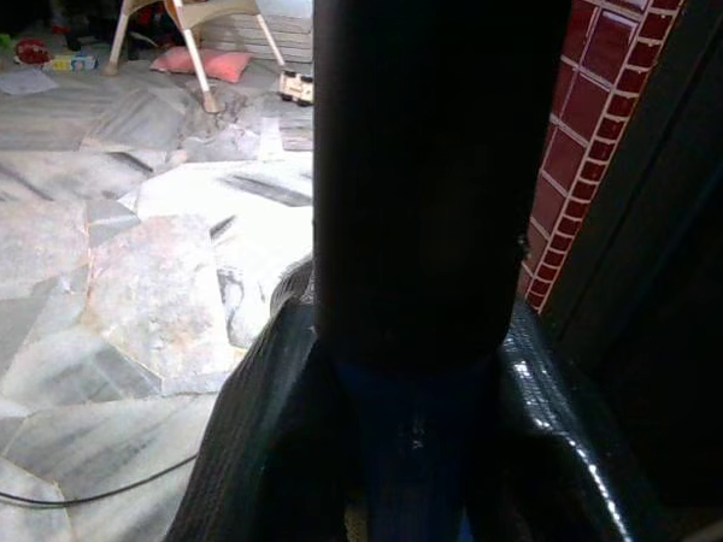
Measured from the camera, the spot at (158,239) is 132 cm away.
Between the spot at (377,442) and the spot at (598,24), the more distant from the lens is the spot at (598,24).
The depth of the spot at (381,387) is 6 cm.
